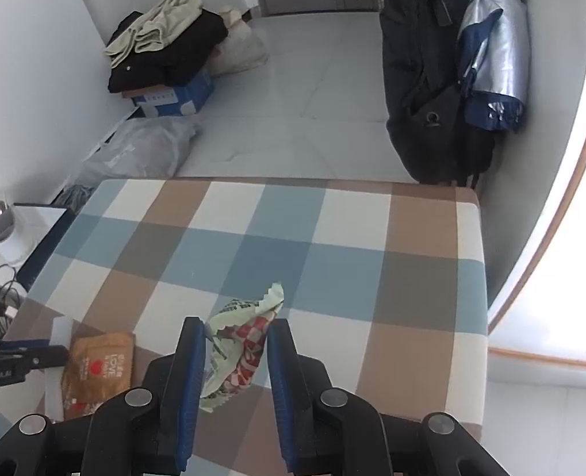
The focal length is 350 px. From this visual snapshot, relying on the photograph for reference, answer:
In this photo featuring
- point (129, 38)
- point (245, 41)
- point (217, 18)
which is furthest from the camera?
point (245, 41)

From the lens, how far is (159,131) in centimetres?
108.8

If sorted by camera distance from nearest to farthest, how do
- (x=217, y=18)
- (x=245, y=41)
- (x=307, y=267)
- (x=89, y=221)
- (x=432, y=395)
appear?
(x=432, y=395) < (x=307, y=267) < (x=89, y=221) < (x=217, y=18) < (x=245, y=41)

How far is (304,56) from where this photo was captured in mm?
1591

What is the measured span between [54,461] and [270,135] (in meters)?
1.196

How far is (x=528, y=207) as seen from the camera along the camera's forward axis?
1.004 feet

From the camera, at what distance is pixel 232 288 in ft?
0.946

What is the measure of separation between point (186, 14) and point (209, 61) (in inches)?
12.36

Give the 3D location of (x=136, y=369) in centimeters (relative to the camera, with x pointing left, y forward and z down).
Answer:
(12.3, 25.2, 10.7)

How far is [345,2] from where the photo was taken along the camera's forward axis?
2019mm

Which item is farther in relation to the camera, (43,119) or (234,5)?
(234,5)

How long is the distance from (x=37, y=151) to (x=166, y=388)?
1247mm

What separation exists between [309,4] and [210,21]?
125.9 cm

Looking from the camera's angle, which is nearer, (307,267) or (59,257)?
(307,267)

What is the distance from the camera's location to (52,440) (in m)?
0.055

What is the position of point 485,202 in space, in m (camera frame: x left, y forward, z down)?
(-0.300, 0.491, -0.053)

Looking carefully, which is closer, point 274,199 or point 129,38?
point 274,199

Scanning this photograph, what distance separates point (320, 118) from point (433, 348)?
1.092 meters

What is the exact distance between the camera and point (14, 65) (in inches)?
30.65

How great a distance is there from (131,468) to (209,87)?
160.9 cm

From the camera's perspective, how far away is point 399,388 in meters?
0.215

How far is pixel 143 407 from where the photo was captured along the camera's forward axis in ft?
0.227

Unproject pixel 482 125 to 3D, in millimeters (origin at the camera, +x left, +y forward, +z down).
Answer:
(-214, 339, -121)
